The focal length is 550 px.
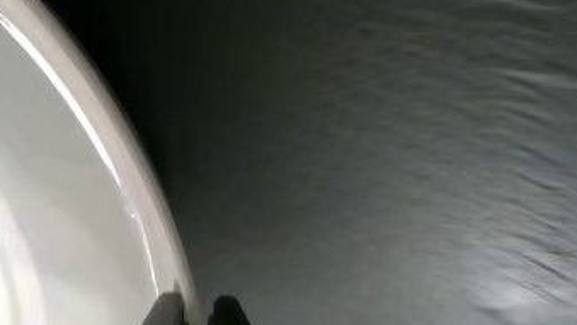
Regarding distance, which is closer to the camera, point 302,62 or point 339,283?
point 302,62

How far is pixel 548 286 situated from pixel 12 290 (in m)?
0.11

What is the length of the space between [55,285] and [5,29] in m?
0.05

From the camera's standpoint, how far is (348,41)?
0.10 metres

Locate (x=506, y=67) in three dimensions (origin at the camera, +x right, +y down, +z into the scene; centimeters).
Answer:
(3.7, -1.7, 10.2)

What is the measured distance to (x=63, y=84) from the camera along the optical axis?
0.09 meters

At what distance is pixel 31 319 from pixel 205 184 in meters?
0.05

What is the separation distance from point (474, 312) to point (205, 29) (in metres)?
0.08

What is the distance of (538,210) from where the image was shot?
115mm

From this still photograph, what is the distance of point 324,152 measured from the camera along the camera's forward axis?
0.11 metres

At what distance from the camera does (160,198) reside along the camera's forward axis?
0.329 feet

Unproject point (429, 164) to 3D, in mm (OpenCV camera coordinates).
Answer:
(26, 0, 109)

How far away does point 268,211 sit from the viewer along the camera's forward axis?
0.11 meters

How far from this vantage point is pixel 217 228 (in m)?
0.11

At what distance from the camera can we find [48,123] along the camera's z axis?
0.09 meters

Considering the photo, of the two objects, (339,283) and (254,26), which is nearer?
(254,26)

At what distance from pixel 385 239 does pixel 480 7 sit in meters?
0.05

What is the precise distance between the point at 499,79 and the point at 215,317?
6.4 centimetres

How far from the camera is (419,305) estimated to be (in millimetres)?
124

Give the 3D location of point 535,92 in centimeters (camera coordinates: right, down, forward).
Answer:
(4.2, -1.3, 10.5)
